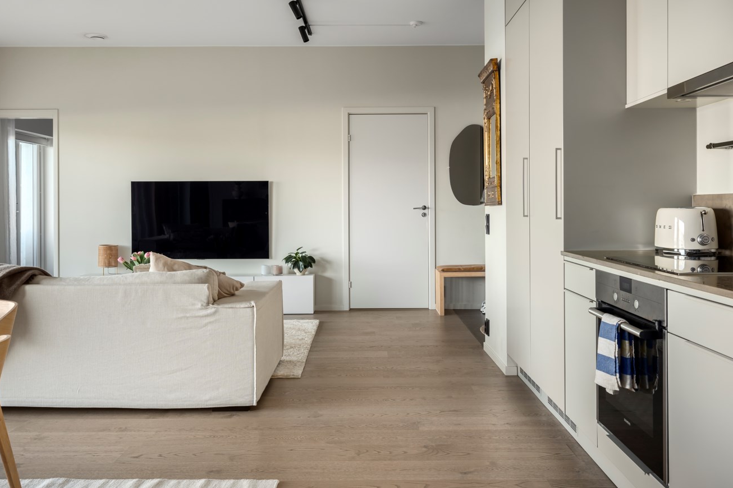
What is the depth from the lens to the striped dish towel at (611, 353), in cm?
215.8
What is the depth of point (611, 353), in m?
2.127
